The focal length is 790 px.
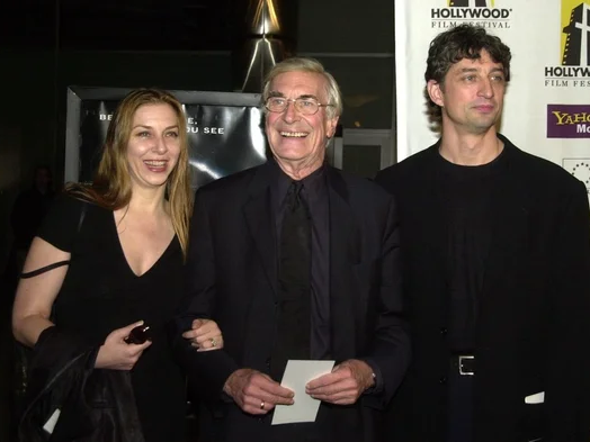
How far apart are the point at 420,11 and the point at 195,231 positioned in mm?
1785

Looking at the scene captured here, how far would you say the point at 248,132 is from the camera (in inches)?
167

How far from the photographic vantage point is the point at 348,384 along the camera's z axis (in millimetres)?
2405

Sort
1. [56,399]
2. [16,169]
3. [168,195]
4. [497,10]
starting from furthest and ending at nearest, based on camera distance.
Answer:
[16,169]
[497,10]
[168,195]
[56,399]

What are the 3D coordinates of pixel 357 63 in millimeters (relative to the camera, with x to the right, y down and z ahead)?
(844, -2130, 10691)

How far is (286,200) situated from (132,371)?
2.66 feet

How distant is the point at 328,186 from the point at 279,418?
2.63ft

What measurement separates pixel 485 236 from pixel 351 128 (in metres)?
7.93

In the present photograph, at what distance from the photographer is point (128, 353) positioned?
2.59 metres

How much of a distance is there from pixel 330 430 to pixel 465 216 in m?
0.92

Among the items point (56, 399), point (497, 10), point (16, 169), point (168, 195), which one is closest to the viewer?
point (56, 399)

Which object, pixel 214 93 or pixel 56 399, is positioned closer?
pixel 56 399

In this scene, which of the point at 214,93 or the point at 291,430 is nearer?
the point at 291,430

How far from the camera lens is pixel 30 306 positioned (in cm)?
274

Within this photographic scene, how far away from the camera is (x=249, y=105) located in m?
4.20

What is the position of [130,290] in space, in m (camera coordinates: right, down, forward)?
(-0.58, 0.24, 2.76)

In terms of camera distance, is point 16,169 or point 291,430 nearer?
point 291,430

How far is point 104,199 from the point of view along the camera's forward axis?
9.29ft

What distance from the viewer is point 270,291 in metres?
2.56

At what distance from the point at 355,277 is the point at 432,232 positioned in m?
0.44

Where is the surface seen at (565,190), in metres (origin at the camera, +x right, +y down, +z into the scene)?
(0.98, -0.11, 2.85)

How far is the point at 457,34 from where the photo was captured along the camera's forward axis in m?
3.03

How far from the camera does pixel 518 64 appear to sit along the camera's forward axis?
3846 mm
